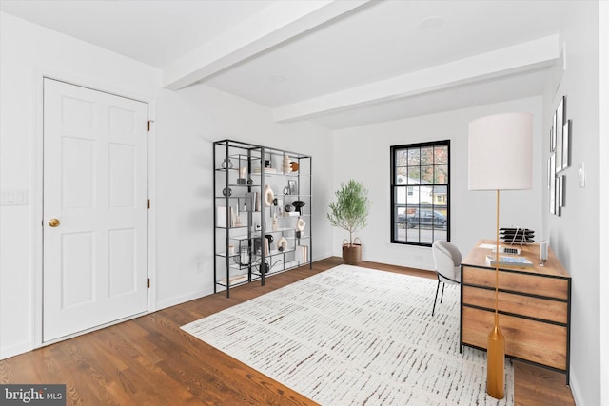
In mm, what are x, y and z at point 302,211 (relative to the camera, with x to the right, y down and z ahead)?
(-44, 157, 5426)

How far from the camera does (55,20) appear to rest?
8.08ft

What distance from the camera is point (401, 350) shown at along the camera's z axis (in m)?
2.44

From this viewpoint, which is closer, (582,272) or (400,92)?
(582,272)

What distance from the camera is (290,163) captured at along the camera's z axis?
499 centimetres

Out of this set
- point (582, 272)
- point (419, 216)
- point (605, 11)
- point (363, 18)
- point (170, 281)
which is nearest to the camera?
point (605, 11)

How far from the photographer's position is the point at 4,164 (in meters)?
2.36

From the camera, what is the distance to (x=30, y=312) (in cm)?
248

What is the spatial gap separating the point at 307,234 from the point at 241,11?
12.9 ft

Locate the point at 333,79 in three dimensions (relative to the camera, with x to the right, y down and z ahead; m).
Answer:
(0.36, -1.54, 3.68)

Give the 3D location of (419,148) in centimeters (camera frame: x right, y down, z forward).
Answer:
(206, -97, 530)

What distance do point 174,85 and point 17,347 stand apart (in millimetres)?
2793

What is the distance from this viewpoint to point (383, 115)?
513 cm

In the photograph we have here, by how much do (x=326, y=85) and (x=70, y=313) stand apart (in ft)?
12.2

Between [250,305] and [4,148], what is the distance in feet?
8.63

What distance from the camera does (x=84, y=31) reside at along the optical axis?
103 inches

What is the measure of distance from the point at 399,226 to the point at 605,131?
4361 mm

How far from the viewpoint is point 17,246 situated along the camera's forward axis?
7.97 ft

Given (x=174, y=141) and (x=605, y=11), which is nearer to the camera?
(x=605, y=11)

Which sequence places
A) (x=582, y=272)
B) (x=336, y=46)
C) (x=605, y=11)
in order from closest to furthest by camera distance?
(x=605, y=11) < (x=582, y=272) < (x=336, y=46)

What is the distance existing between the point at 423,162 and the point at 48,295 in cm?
535

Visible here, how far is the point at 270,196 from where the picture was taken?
4371 millimetres

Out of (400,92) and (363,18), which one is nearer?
(363,18)
